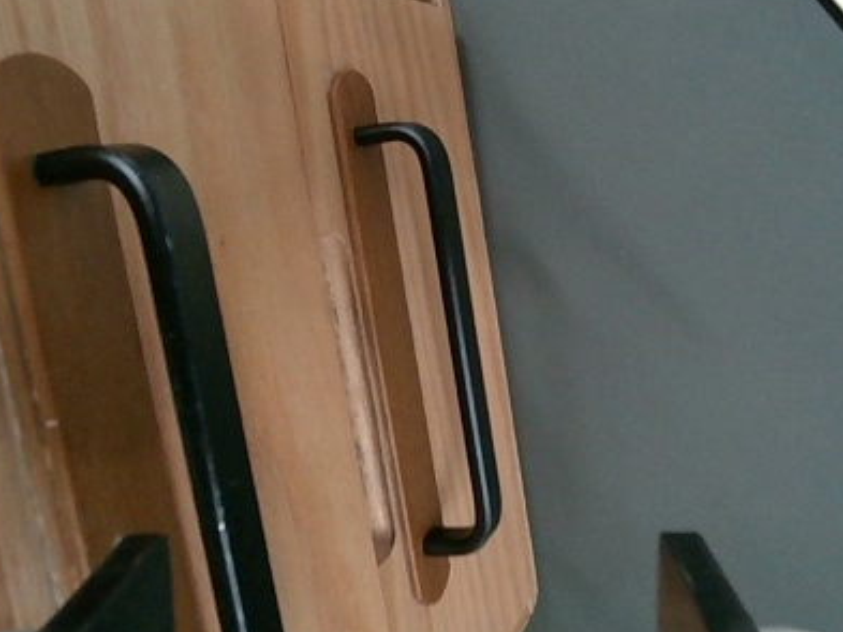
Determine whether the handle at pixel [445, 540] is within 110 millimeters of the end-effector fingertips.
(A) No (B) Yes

A

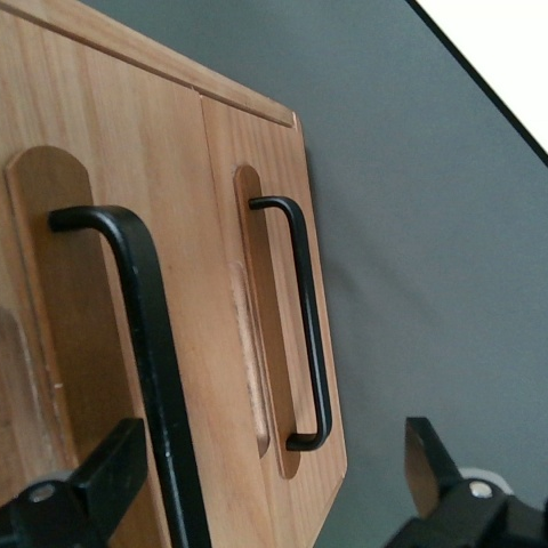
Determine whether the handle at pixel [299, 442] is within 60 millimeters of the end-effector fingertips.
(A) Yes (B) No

B

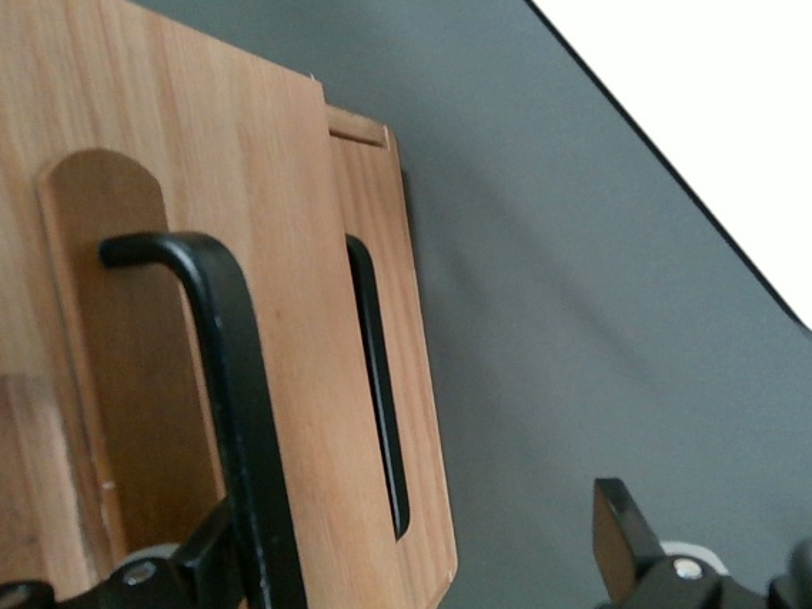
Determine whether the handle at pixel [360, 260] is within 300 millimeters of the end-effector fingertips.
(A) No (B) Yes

B

